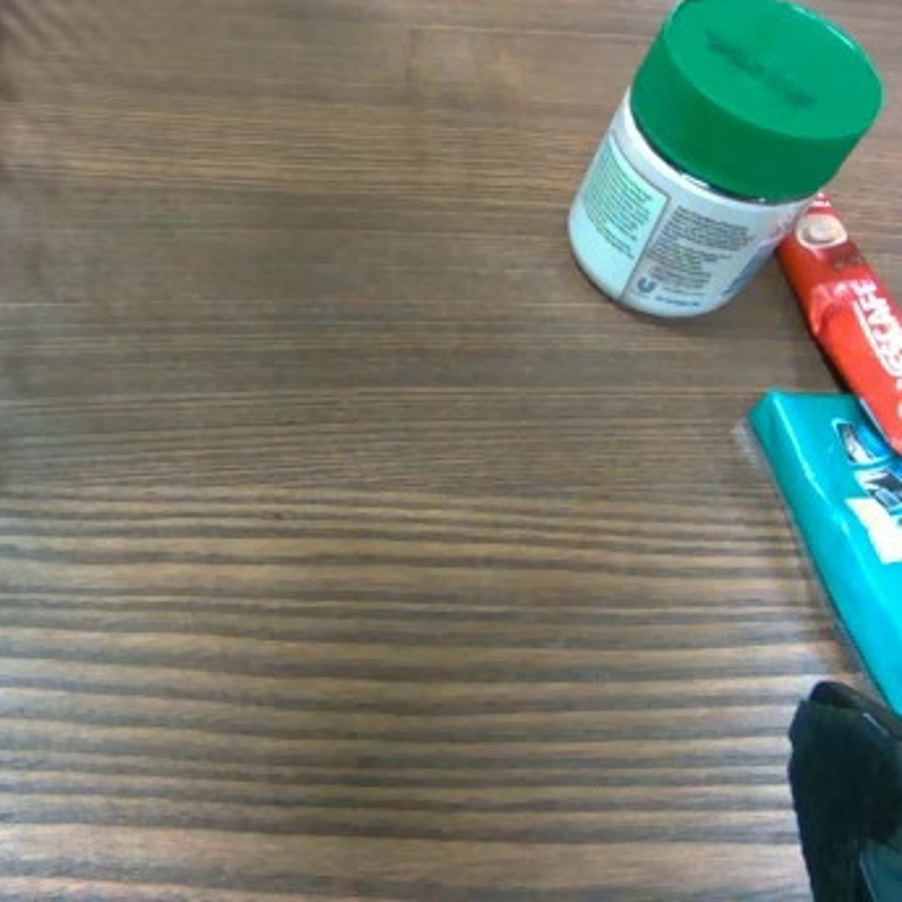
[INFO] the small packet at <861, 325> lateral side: Right.
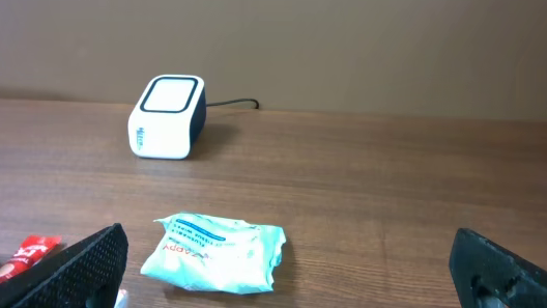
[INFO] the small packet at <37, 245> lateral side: Left.
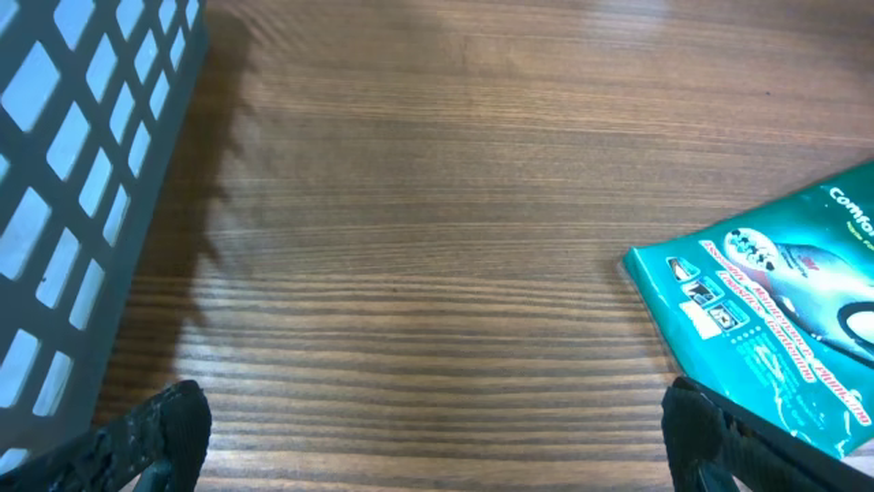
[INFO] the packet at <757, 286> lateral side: Right.
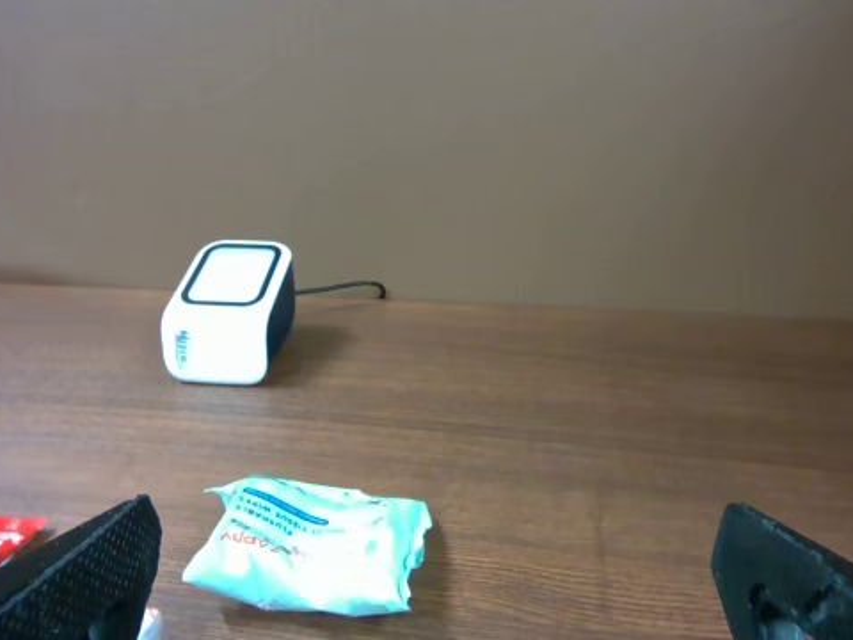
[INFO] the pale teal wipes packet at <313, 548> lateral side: Left.
